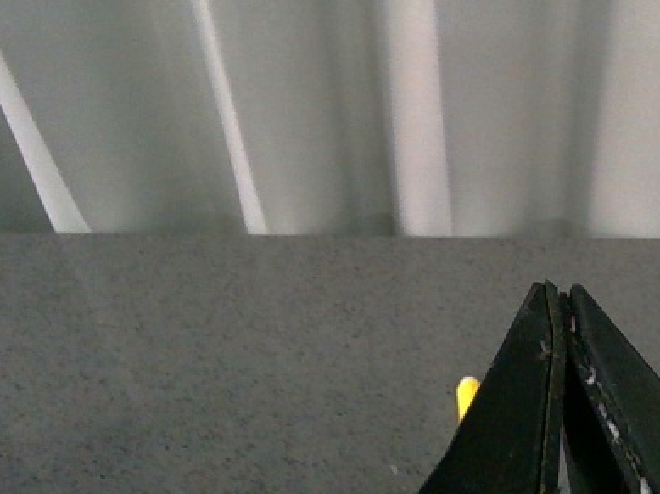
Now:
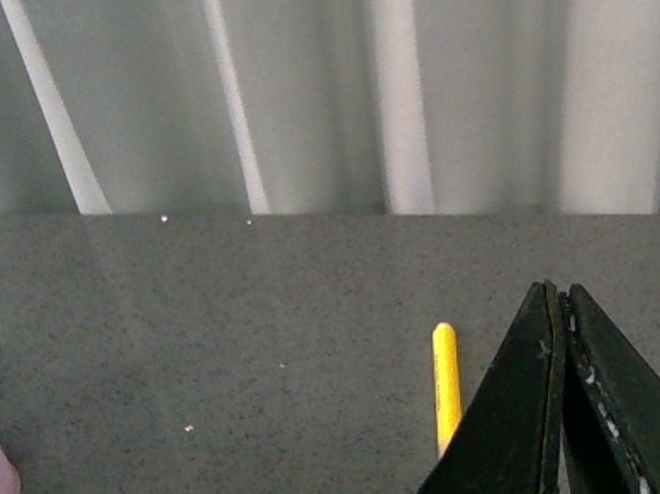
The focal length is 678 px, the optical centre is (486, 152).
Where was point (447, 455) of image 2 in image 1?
on the gripper
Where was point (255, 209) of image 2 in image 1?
[251, 229]
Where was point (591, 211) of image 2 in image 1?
[626, 235]
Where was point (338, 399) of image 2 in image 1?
[350, 472]
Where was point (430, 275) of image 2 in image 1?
[449, 313]
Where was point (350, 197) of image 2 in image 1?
[356, 214]
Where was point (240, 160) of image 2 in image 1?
[234, 176]
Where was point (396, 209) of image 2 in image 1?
[409, 231]
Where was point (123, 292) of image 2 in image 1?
[101, 331]
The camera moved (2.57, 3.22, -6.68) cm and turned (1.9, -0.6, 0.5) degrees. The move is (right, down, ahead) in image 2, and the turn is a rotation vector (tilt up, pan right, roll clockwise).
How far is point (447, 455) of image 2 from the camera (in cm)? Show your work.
Same point in image 1: it moves with the camera, so can't triangulate
Estimated depth ≈ 6.6 cm
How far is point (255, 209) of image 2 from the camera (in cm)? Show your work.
Same point in image 1: (251, 229)
Lens distortion: small
With the camera's turn undone = (251, 229) rotated by (-1.9, 0.6, -0.5) degrees = (259, 254)
Disparity in y = 254 - 209 = 45 px
Pixels from centre = 254 - 152 = 102 px
Depth = (focal length × move down - pixels from centre × move ahead) / disparity = (678 × 3.22 - 102 × (-6.68)) / 45 = (2183.16 - (-681.36)) / 45 = 2864.52 / 45 = 63.7 cm
